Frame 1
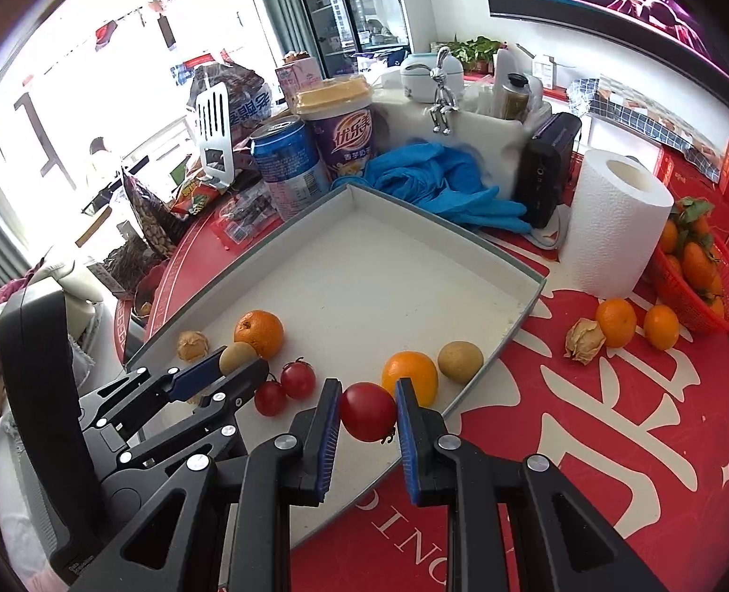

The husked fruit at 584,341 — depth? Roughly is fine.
Around 15 centimeters.
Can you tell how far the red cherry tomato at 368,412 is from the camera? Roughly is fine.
Estimated at 11 centimeters.
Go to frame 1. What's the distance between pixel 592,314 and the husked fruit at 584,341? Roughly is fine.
Somewhere around 5 centimeters.
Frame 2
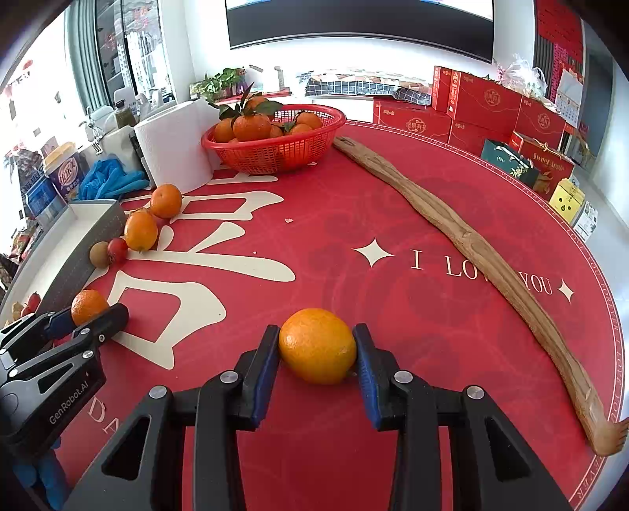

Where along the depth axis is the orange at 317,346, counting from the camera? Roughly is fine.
About 10 centimeters from the camera.
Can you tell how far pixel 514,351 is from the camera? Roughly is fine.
Roughly 11 centimeters from the viewpoint.
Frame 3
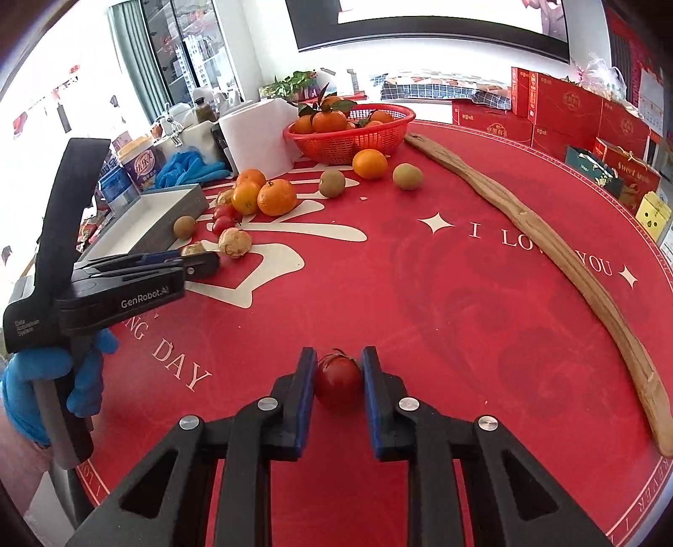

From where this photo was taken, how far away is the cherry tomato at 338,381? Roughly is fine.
10 centimeters or so.
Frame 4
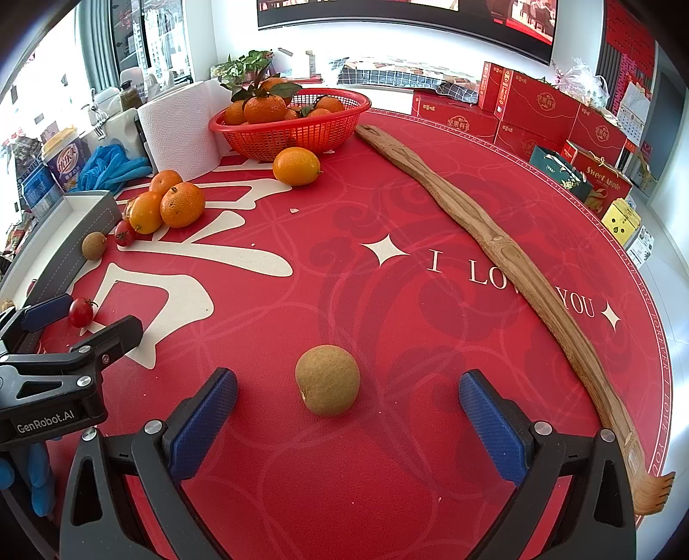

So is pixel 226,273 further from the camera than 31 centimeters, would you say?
no
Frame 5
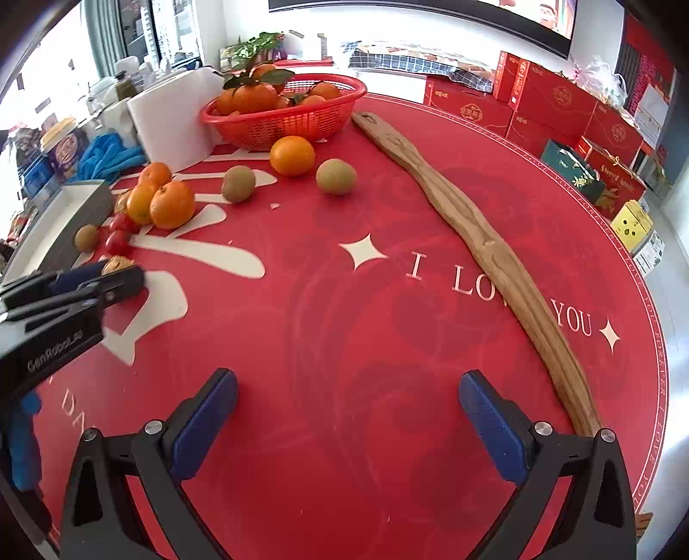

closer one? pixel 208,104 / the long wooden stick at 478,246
The nearer one is the long wooden stick at 478,246.
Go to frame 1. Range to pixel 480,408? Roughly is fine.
It's about 16 centimeters away.
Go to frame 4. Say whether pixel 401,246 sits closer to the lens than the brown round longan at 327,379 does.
no
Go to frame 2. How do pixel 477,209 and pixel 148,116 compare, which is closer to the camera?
Pixel 477,209 is closer to the camera.
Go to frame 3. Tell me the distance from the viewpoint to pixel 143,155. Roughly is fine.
It's roughly 32 centimeters from the lens.
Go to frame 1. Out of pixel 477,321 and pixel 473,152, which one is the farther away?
The farther one is pixel 473,152.
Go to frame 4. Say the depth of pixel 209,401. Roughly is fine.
It's roughly 8 centimeters from the lens.
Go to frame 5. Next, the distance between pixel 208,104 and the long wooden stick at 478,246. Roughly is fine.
My estimate is 28 centimeters.
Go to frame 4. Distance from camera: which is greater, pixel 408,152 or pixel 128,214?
I think pixel 408,152.
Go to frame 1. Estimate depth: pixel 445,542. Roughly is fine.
Maybe 11 centimeters.
